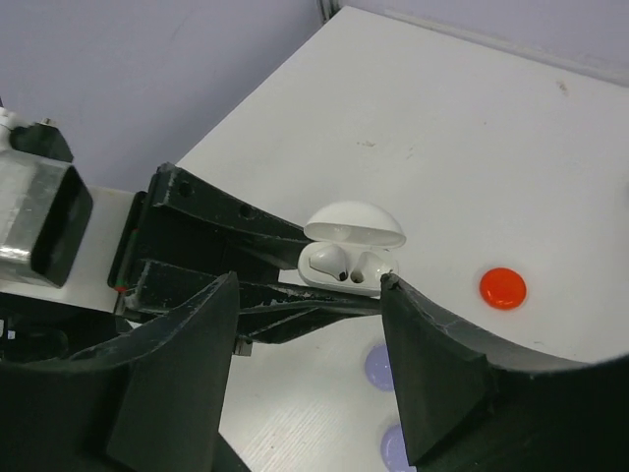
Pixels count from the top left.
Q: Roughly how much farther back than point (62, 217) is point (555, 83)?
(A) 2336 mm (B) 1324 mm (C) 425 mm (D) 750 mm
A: (C)
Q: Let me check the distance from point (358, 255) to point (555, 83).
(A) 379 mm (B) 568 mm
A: (B)
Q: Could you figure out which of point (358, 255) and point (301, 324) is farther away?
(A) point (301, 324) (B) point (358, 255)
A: (A)
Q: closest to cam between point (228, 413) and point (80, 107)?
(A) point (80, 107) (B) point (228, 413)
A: (B)
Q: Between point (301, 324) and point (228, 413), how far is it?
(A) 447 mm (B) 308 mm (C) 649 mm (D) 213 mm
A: (B)
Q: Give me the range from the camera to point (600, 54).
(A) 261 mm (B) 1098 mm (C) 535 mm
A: (C)
